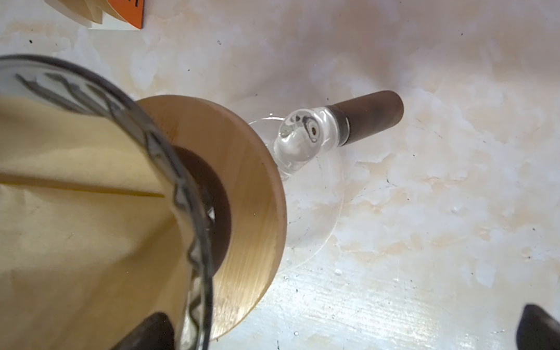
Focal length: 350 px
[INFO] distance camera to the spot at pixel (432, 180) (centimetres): 23.4
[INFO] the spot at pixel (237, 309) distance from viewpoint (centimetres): 15.5
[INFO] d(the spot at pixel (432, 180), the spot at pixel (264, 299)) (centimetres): 15.4
